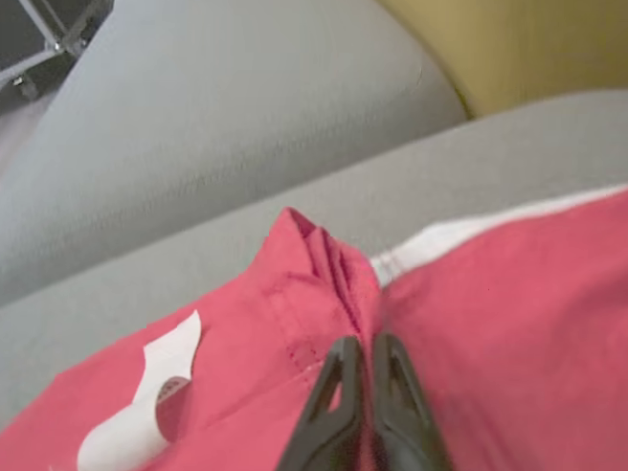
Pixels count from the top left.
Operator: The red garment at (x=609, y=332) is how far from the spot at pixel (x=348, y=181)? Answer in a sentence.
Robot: It's about 21.4 cm.
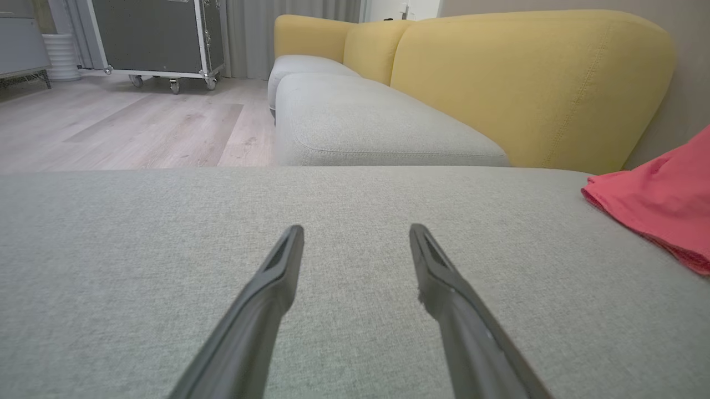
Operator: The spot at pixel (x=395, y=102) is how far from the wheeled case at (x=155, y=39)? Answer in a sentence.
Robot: It's about 209.6 cm.
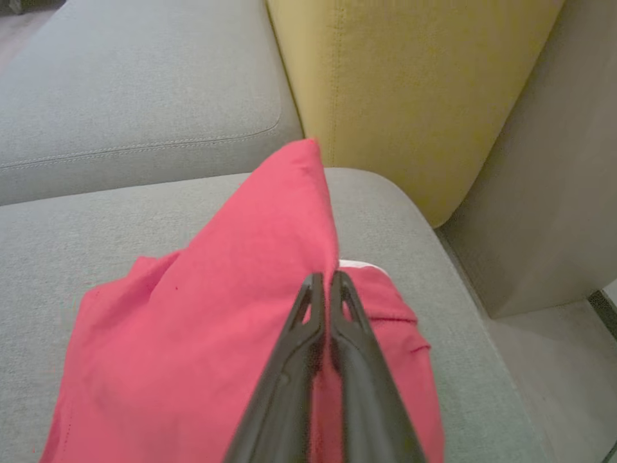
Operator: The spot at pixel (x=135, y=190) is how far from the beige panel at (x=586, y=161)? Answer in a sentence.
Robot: It's about 56.0 cm.
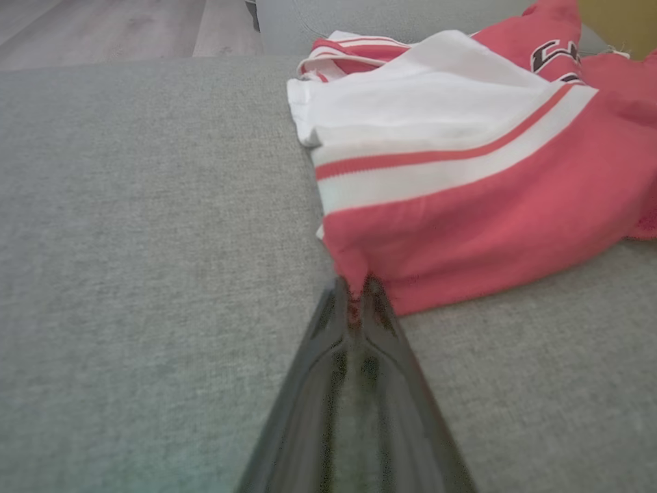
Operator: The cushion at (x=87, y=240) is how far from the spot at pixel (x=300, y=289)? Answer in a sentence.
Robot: It's about 7.3 cm.
